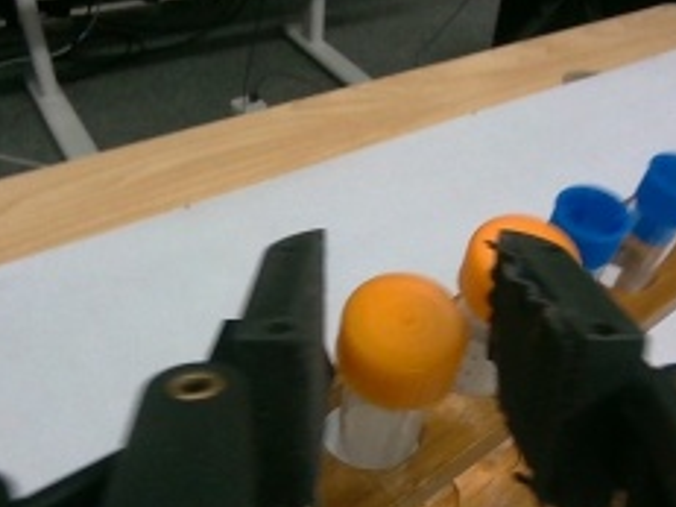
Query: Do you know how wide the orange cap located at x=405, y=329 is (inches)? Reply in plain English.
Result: Probably around 0.7 inches.
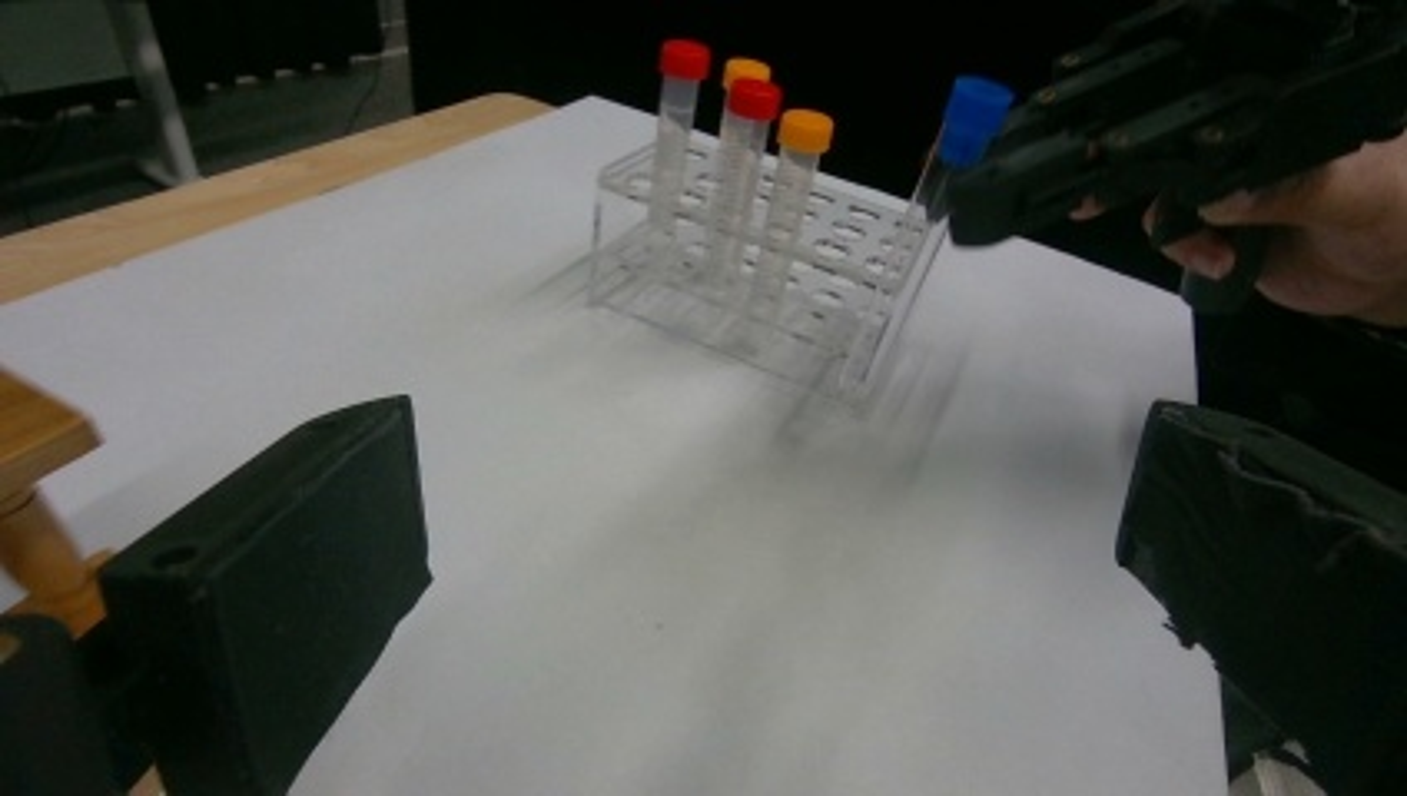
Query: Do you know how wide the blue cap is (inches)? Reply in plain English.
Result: Probably around 0.6 inches.
